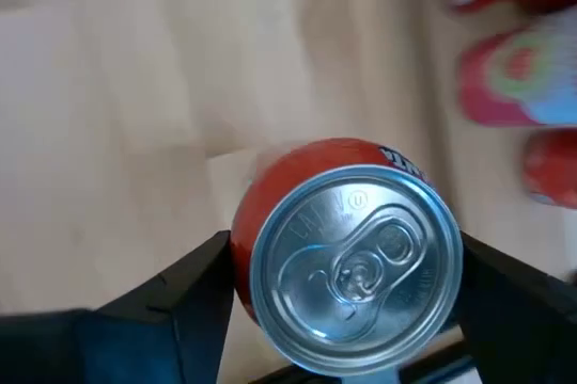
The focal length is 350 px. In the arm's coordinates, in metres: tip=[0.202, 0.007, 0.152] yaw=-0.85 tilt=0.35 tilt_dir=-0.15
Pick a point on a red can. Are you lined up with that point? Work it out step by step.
Red can: pixel (346, 266)
Going straight down, the gripper lands at: (338, 250)
Offset right in the picture: about -0.008 m (as if seen from straight overhead; perspective puts the point's pixel right of the landing spot)
Offset up in the picture: about 0.004 m
Picture right, in the arm's axes = (cos(yaw), sin(yaw)) = (cos(-0.85), sin(-0.85)) = (0.660, -0.751)
Picture up, in the arm's axes = (-sin(yaw), cos(yaw)) = (0.751, 0.660)
Move = offset right * picture right + offset up * picture up = -0.008 * (0.660, -0.751) + 0.004 * (0.751, 0.660) = (-0.002, 0.009) m
New position = tip + move = (0.202, 0.007) + (-0.002, 0.009) = (0.200, 0.016) m
Length of the move = sqrt((-0.002)^2 + 0.009^2) = 0.009 m
Lined up (within 0.02 m)? 0.009 < 0.02, so yes
